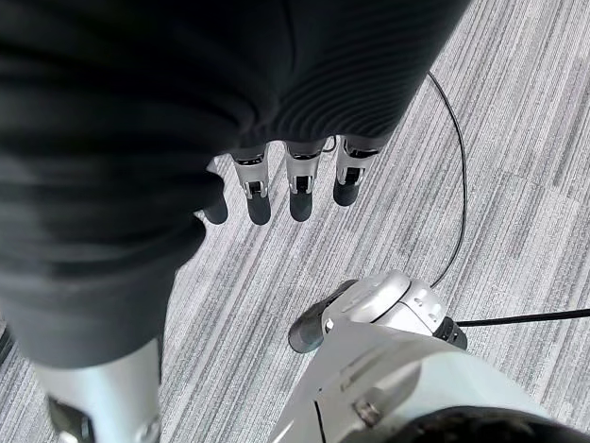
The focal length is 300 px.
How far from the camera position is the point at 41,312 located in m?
0.06

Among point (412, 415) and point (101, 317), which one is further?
point (412, 415)

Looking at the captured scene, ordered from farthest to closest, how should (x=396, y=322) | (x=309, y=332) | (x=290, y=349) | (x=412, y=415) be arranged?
1. (x=290, y=349)
2. (x=309, y=332)
3. (x=396, y=322)
4. (x=412, y=415)

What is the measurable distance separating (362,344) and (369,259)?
44.6cm

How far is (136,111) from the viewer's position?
0.05m

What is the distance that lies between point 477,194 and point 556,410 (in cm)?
43.9

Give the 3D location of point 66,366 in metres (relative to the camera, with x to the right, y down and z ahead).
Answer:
(-0.055, 0.035, 0.068)

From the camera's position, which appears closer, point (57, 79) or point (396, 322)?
point (57, 79)

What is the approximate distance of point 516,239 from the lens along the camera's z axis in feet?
2.00

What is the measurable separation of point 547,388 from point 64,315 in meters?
0.81

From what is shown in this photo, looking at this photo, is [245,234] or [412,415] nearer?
[412,415]

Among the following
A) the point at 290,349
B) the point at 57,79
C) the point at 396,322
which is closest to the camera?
the point at 57,79

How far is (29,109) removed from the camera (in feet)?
0.14

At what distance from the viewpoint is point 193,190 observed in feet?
0.22

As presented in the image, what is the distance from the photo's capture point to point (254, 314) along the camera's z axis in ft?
1.88

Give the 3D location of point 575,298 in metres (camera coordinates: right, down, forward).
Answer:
(0.544, 0.151, 0.598)

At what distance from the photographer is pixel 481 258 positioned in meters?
0.61

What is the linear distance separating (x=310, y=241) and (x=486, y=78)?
19.65 inches

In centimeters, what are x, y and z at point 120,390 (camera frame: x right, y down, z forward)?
(-4.6, 4.5, 7.4)

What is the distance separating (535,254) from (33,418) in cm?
105.7

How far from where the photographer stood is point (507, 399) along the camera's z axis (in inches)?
3.87

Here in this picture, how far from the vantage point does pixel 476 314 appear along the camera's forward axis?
59.0cm
